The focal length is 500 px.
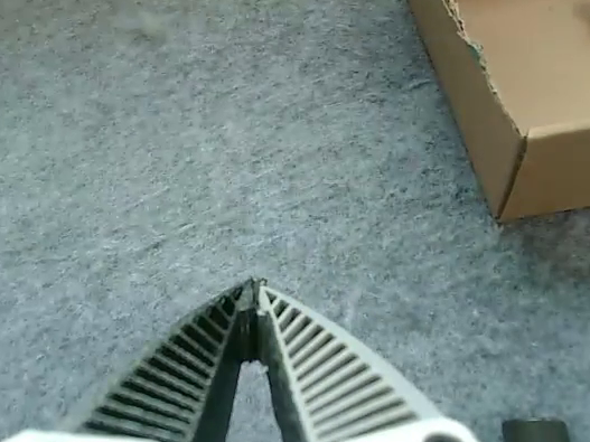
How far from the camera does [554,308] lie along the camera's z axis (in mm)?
177

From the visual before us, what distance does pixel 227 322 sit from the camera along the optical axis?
0.12m

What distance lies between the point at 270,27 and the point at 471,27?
10.6 cm

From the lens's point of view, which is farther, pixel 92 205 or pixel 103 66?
pixel 103 66

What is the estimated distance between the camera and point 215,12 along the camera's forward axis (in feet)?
0.97

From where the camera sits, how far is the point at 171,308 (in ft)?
0.67

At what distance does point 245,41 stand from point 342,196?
0.12 meters

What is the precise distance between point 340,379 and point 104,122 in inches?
8.57

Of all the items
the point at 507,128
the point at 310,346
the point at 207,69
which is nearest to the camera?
the point at 310,346

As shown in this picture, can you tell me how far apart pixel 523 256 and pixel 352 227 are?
0.211 ft

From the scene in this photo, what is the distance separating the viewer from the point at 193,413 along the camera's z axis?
88 mm

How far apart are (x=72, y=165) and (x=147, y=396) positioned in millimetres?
194

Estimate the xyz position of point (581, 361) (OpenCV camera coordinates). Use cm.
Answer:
(9.3, 4.6, 16.7)

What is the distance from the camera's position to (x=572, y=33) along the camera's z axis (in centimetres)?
23.7

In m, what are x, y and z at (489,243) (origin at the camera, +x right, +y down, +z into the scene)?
(0.074, 0.008, 0.193)

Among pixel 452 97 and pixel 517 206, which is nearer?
pixel 517 206

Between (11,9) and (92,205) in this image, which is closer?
(92,205)

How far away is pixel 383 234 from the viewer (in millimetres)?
203

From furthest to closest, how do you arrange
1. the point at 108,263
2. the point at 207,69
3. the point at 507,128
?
the point at 207,69 → the point at 108,263 → the point at 507,128

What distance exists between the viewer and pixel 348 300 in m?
0.19

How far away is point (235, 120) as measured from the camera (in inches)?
9.80

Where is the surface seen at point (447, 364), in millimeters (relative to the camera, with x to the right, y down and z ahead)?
(52, 49, 173)

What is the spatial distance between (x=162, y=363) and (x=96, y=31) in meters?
0.27
